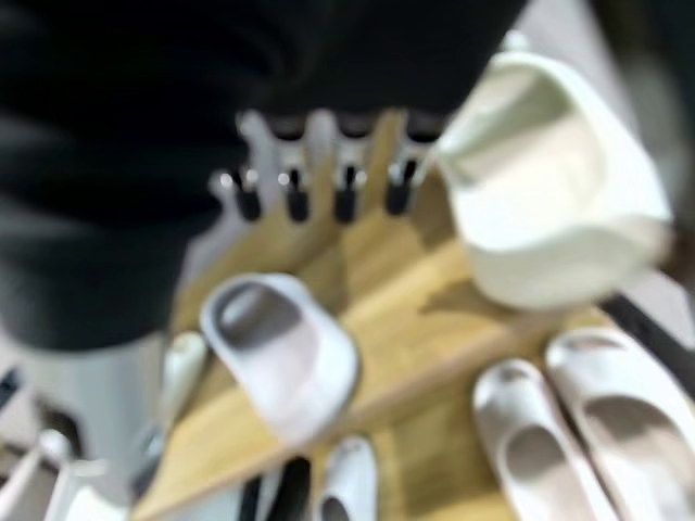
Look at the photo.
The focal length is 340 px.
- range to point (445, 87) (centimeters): 7.9
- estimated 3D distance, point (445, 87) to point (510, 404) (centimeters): 38.5
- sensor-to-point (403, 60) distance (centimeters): 7.0
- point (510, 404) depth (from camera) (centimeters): 37.5
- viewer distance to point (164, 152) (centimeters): 5.3
